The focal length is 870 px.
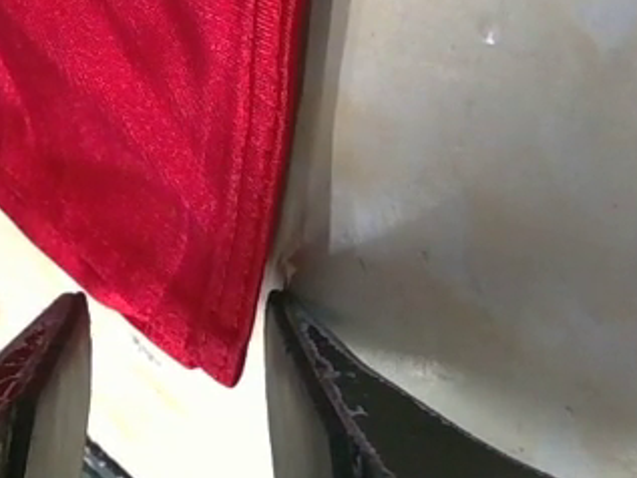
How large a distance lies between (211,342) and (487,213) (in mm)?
68

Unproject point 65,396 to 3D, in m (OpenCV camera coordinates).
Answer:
(-0.031, 0.019, 0.104)

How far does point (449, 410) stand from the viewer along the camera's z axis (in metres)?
0.136

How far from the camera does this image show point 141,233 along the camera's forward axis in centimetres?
16.1

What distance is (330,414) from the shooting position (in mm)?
92

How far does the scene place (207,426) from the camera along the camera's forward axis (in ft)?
0.673

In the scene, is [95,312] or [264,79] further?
[95,312]

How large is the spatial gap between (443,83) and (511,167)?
0.040ft

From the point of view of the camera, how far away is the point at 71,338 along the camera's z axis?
116 millimetres

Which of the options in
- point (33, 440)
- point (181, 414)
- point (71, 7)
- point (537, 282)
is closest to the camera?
point (33, 440)

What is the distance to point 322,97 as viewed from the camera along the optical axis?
0.116m

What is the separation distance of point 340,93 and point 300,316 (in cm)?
3.4

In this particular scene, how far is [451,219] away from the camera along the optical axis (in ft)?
0.369

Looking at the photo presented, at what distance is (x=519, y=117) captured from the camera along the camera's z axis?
0.097 metres

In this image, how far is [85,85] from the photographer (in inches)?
5.82

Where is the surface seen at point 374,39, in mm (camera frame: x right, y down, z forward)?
(6, -24, 104)

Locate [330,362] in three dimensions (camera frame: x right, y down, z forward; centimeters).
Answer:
(0.1, 1.5, 10.9)

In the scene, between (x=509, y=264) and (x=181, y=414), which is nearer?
(x=509, y=264)

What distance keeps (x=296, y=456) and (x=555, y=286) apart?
0.037 m

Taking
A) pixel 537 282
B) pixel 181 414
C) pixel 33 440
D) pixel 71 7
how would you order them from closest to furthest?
1. pixel 33 440
2. pixel 537 282
3. pixel 71 7
4. pixel 181 414

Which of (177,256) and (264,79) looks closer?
(264,79)
